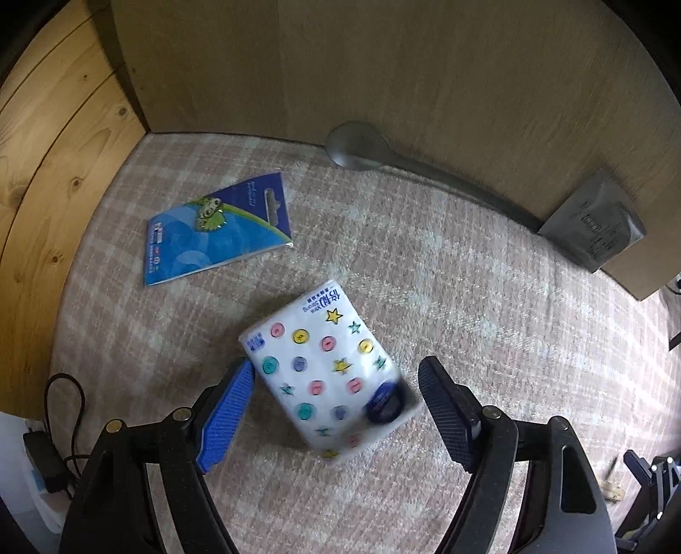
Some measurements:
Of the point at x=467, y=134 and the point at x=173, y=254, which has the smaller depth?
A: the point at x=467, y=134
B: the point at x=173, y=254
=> A
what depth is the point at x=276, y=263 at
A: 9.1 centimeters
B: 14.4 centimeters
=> B
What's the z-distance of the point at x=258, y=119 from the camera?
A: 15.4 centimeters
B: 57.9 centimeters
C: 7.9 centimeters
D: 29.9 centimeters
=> A
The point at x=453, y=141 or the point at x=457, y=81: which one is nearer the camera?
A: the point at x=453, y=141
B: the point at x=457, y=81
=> B
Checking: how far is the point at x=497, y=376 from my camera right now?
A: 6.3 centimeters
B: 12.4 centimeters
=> B
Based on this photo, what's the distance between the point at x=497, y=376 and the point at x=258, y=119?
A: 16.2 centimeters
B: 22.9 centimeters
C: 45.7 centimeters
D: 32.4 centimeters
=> B
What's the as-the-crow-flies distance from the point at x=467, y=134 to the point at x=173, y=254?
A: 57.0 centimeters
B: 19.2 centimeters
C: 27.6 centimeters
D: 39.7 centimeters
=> B
